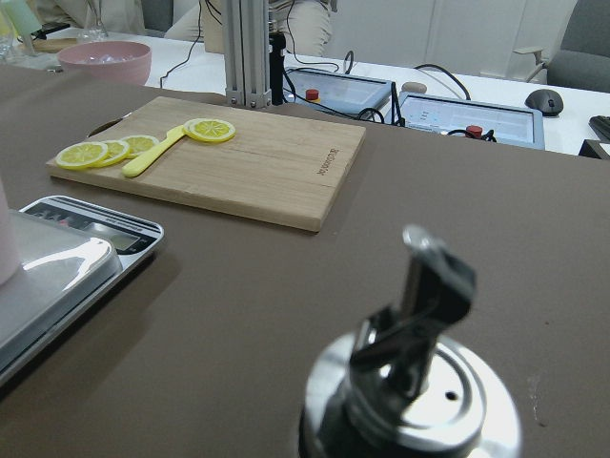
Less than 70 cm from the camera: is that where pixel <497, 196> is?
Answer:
Yes
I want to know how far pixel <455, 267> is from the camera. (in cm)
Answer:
8.2 cm
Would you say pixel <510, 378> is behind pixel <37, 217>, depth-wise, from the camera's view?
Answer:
No
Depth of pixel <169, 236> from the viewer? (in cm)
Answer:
42.6 cm
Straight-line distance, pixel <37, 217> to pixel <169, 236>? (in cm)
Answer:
11.1 cm
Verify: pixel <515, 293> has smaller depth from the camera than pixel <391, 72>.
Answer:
Yes
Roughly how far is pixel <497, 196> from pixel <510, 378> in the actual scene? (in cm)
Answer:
25.4 cm
